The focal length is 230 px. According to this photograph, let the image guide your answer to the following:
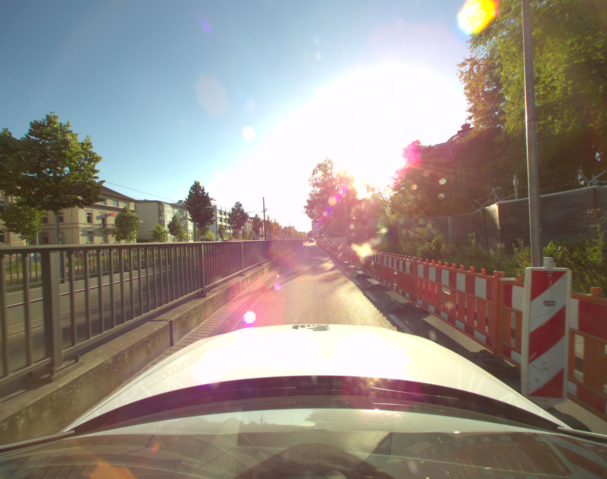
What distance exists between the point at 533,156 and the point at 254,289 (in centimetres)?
706

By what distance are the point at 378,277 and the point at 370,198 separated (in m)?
59.5

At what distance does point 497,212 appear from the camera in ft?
25.2

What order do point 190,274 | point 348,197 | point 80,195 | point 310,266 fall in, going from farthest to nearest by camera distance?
1. point 348,197
2. point 310,266
3. point 80,195
4. point 190,274

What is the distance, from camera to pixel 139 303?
276cm

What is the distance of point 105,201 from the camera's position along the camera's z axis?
869cm

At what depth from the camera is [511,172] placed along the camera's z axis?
64.8 feet

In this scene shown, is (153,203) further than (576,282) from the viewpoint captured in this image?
Yes

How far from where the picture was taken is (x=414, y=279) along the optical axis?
4.84 m

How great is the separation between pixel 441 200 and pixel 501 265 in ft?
129

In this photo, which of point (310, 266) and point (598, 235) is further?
point (310, 266)

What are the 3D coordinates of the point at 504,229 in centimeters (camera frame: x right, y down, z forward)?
(645, -28, 746)

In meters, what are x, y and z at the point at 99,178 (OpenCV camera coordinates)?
(-8.26, -2.35, 9.00)

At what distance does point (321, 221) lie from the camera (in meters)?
55.4

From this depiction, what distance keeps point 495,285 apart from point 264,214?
1609 inches

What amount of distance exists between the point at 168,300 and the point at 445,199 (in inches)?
1812

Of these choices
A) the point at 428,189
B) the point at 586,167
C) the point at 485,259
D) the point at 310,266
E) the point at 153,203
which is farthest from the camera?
the point at 153,203

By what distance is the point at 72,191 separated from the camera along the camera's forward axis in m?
7.78

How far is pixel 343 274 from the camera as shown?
997cm

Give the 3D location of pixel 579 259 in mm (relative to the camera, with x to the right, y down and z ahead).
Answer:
(5581, 439, 4672)

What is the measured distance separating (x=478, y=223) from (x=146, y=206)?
239 feet

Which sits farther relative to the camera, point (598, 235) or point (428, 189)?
point (428, 189)

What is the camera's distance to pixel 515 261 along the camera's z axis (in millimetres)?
6182
